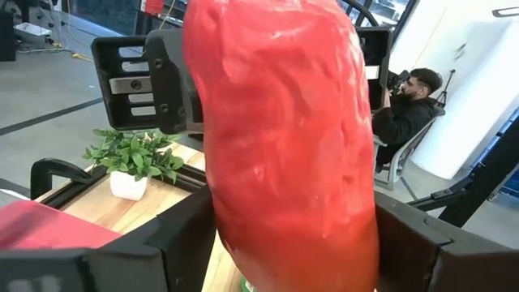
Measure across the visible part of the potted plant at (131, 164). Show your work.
True size ≈ 14.8 cm
Opposite edges: (94, 162), (179, 167)
Size in pixels = sqrt((179 - 94)^2 + (167 - 162)^2) = 85 px
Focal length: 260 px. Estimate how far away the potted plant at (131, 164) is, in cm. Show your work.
Depth = focal length * true size / size in pixels = 260 * 14.8 / 85 = 45.3 cm
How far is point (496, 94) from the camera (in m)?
3.212
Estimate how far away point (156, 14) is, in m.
3.785
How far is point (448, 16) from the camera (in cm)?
336.5
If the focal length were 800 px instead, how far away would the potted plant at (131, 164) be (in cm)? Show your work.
Depth = focal length * true size / size in pixels = 800 * 14.8 / 85 = 139.3 cm
